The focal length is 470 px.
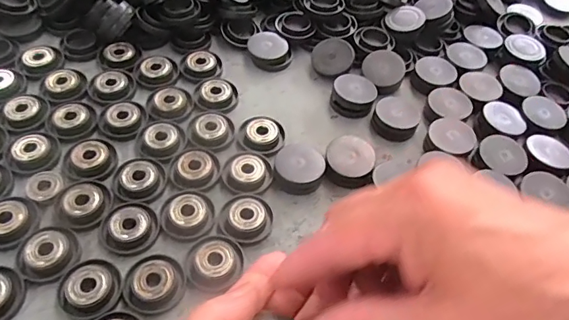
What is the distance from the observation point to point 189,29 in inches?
14.72

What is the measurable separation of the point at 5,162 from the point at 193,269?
0.144 meters

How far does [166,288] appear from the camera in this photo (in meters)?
0.255

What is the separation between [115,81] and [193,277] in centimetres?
16.4

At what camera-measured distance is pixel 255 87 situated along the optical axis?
35.9 centimetres

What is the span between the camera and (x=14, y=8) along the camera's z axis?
37.1 centimetres

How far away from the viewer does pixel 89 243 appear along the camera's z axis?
274mm

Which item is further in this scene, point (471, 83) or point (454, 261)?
point (471, 83)

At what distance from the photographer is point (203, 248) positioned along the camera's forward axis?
10.52 inches

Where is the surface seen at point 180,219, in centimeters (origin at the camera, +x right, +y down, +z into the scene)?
(-6.1, 3.5, 27.8)

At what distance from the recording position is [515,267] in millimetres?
143

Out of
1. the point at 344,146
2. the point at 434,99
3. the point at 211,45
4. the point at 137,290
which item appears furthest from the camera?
the point at 211,45

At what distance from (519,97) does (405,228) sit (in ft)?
0.838

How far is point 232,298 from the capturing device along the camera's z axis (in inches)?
7.57

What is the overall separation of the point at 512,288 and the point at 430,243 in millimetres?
27

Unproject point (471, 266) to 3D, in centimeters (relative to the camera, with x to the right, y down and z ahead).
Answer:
(5.9, 3.4, 14.8)

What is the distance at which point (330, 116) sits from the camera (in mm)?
350

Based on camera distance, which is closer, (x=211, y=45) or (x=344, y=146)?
(x=344, y=146)

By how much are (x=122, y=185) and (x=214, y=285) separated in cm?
8.7

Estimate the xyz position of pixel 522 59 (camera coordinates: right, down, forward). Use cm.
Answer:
(19.3, -8.1, 38.0)

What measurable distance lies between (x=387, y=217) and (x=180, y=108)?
0.215 metres

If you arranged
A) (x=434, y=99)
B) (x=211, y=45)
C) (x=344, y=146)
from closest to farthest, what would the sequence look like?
1. (x=344, y=146)
2. (x=434, y=99)
3. (x=211, y=45)

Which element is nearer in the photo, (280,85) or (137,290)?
(137,290)
